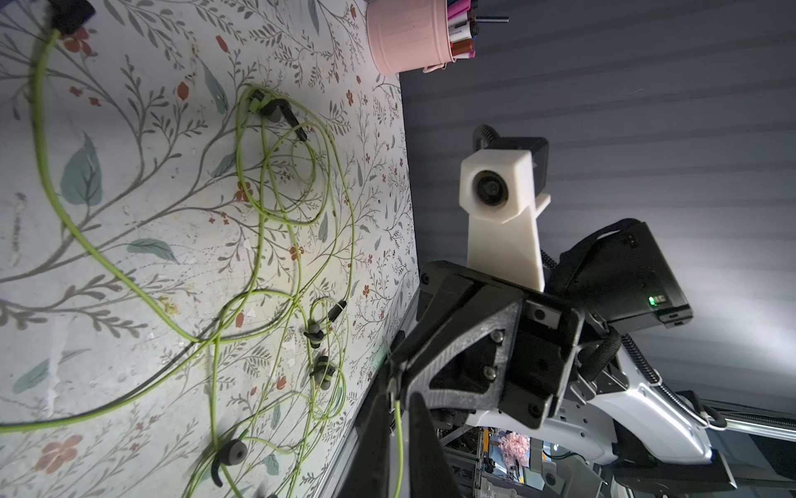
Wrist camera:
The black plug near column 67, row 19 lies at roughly 13 cm from the camera.
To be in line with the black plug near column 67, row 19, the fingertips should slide 15 cm left.
